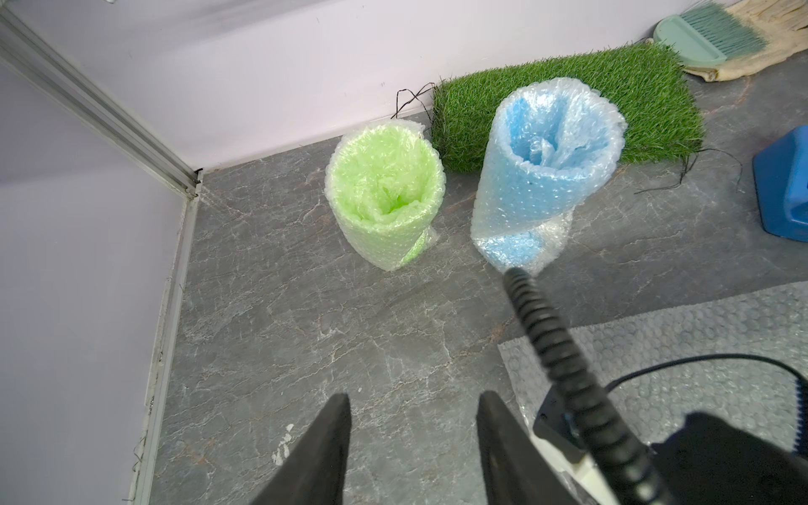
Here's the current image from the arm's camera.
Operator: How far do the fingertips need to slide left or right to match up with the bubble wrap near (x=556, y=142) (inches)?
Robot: Estimate: 4.7in right.
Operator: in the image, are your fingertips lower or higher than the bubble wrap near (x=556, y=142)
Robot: The fingertips are lower in the image.
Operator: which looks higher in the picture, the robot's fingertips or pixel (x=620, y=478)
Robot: The robot's fingertips are higher in the picture.
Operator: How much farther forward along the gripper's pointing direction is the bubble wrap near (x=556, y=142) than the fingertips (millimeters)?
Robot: Approximately 179mm.
